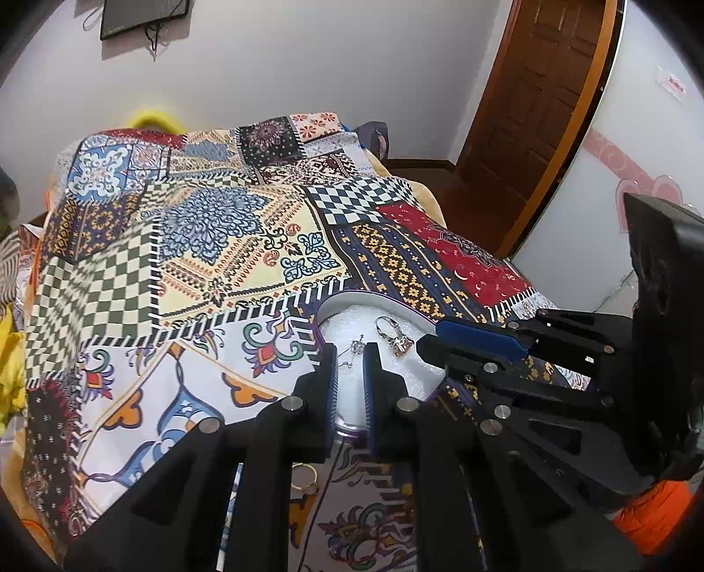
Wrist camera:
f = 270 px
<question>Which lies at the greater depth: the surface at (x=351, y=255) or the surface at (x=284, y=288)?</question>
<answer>surface at (x=351, y=255)</answer>
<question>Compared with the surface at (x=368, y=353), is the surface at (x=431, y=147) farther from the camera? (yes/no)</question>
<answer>Yes.</answer>
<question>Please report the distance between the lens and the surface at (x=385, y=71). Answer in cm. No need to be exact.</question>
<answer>118</answer>
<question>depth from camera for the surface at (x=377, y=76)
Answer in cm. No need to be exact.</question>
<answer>118</answer>
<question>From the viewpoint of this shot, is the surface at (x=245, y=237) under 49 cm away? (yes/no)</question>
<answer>Yes.</answer>
